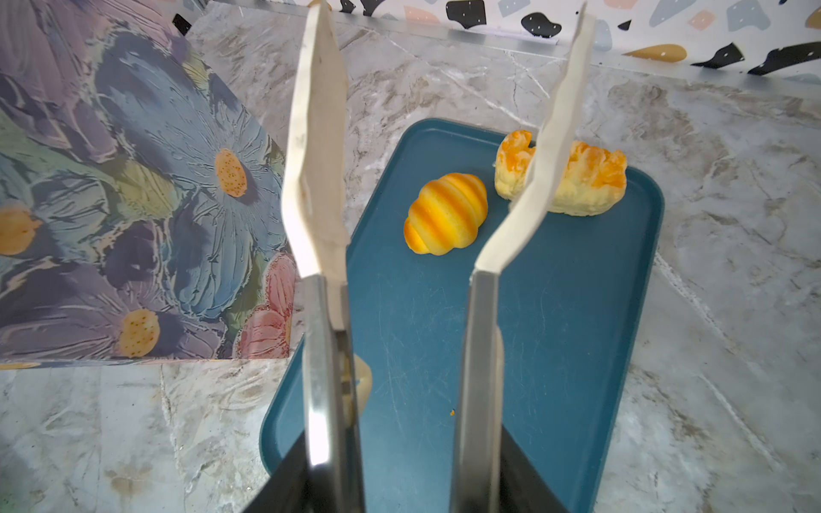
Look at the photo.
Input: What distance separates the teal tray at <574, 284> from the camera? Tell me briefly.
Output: From the lens, the teal tray at <574, 284> is about 26.4 centimetres away.
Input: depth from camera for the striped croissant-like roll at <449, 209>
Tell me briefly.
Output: The striped croissant-like roll at <449, 209> is at a depth of 26.1 centimetres.
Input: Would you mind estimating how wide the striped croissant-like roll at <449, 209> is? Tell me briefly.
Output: The width across the striped croissant-like roll at <449, 209> works out to 7.4 centimetres.
